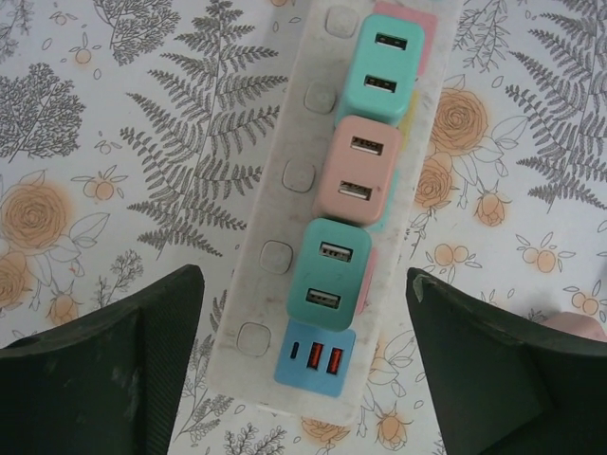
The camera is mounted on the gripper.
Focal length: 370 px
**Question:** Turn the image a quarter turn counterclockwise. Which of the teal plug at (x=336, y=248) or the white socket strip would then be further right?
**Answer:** The white socket strip.

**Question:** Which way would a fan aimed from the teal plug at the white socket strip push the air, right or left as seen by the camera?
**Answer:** Left.

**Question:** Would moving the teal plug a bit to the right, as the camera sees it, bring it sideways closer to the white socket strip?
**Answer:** No.

